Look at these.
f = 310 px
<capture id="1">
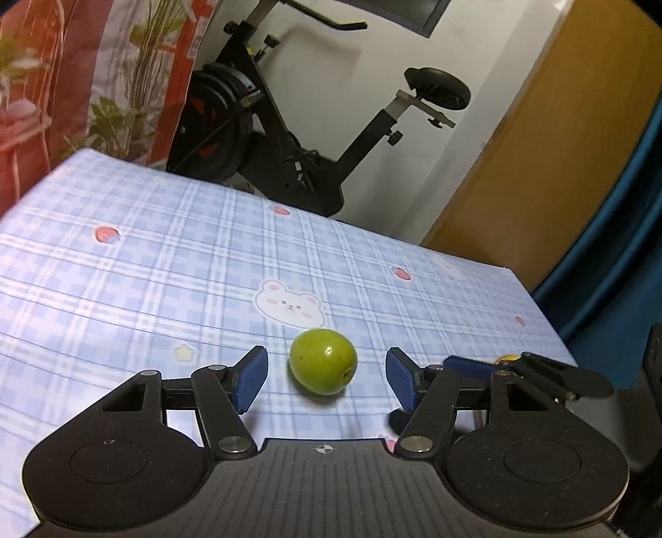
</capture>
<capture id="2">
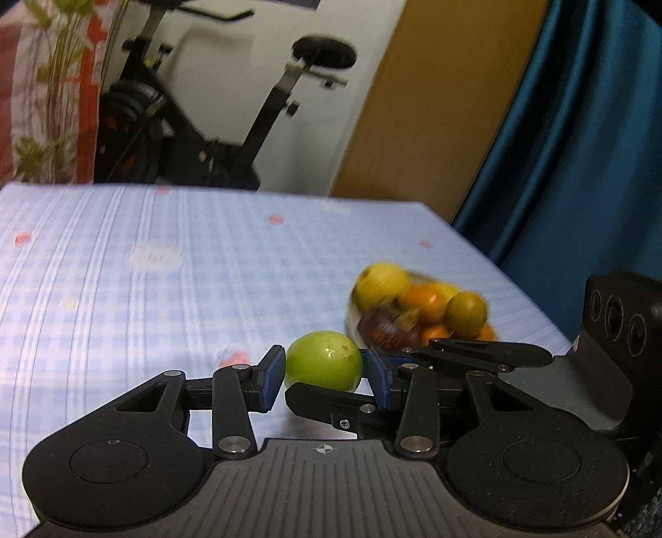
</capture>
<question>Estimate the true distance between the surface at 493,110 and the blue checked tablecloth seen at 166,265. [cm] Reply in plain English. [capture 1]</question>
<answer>distance from the surface at 493,110 to the blue checked tablecloth seen at 166,265 is roughly 115 cm</answer>
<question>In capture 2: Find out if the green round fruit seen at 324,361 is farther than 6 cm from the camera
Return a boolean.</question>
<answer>true</answer>
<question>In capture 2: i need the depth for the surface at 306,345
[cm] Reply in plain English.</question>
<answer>In camera coordinates, the surface at 306,345 has a depth of 15 cm.</answer>
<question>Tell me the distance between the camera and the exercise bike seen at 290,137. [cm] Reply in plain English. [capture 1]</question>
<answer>In camera coordinates, the exercise bike seen at 290,137 has a depth of 78 cm.</answer>
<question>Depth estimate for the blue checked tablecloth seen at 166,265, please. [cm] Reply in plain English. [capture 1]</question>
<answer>The distance between the lens and the blue checked tablecloth seen at 166,265 is 25 cm.</answer>
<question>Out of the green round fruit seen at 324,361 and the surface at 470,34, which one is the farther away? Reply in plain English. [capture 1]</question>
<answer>Of the green round fruit seen at 324,361 and the surface at 470,34, the one sitting further away is the surface at 470,34.</answer>
